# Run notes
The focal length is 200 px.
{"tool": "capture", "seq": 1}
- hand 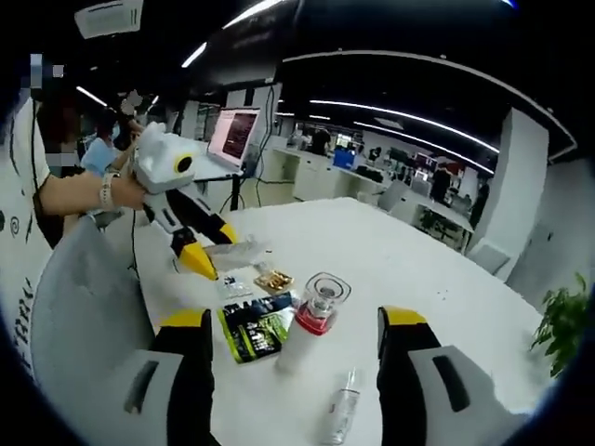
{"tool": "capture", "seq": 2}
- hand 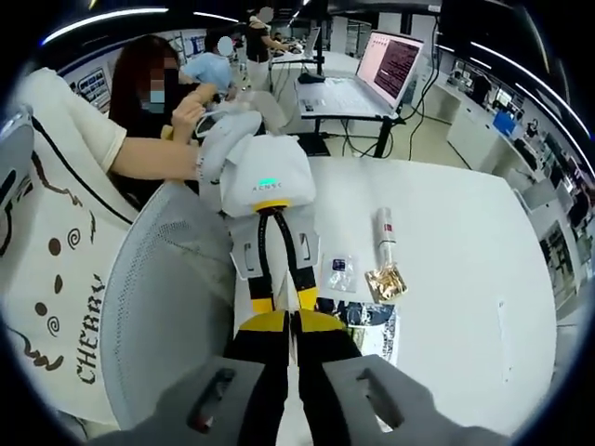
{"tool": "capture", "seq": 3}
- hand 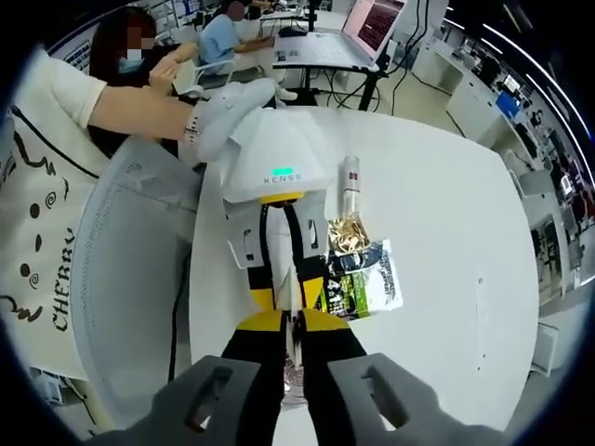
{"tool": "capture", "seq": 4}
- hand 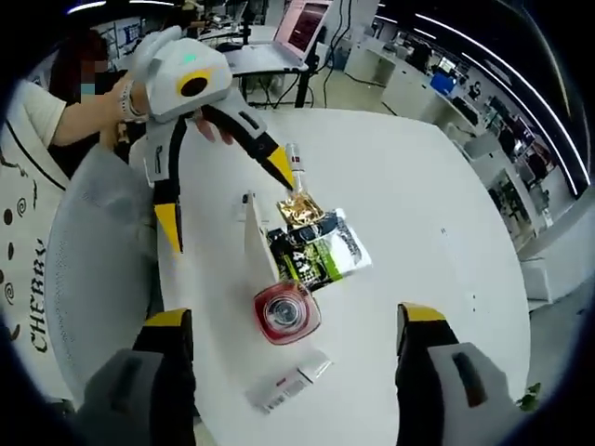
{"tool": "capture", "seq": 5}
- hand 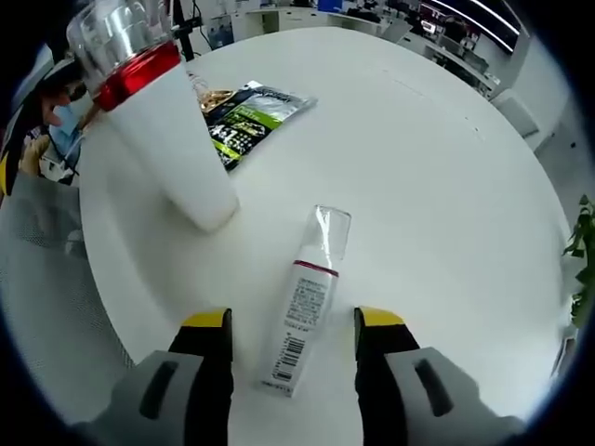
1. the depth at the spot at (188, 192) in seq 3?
33.3 centimeters
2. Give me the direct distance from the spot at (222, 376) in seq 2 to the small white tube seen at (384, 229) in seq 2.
35.2 centimeters
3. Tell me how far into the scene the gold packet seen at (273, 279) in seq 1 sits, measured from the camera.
40.2 centimeters
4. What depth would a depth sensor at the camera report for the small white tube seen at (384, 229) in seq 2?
33.9 centimeters
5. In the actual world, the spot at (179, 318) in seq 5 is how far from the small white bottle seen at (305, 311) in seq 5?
9.8 centimeters
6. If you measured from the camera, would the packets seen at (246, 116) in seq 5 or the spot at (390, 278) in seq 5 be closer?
the spot at (390, 278) in seq 5
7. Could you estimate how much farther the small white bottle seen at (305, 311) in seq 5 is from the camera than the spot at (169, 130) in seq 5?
3.0 centimeters
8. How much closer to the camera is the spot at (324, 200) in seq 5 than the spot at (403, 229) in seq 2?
21.1 centimeters
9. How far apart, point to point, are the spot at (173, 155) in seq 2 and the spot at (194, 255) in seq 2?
16.2 centimeters
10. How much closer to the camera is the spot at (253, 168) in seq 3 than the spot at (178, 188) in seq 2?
15.7 centimeters
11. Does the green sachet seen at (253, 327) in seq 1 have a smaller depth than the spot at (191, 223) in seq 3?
yep
